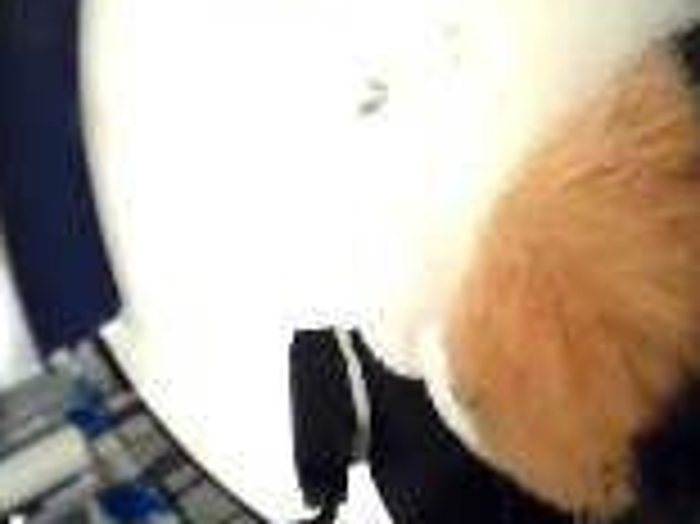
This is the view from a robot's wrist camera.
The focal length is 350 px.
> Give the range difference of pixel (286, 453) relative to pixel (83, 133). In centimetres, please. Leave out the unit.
-4
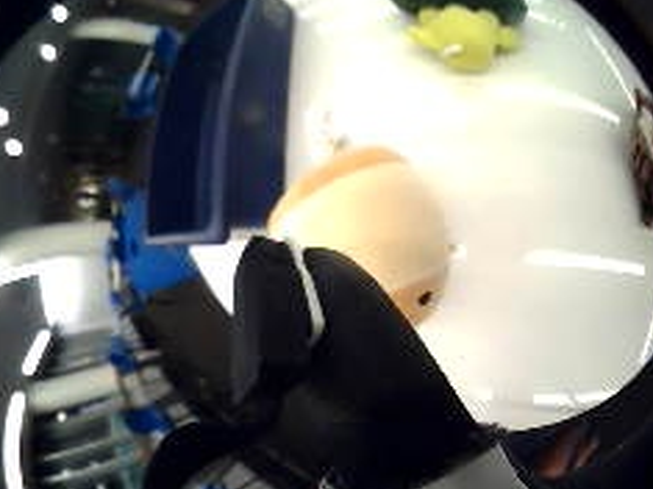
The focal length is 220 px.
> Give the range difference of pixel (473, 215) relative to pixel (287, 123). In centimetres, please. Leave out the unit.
-8
